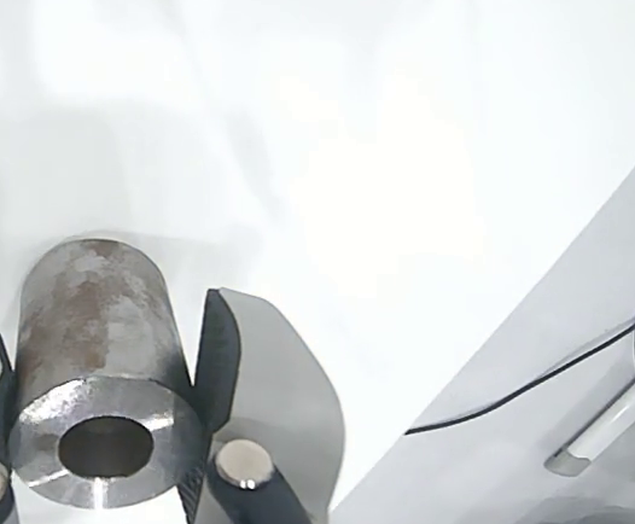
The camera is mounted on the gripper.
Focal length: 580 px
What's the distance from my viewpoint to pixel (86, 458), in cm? about 9.8 cm
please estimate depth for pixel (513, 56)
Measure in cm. about 15.4 cm
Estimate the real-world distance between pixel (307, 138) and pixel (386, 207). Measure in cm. about 3.0 cm
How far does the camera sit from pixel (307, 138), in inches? about 5.7 in
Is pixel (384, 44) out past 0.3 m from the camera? no
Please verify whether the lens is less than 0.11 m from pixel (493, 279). no
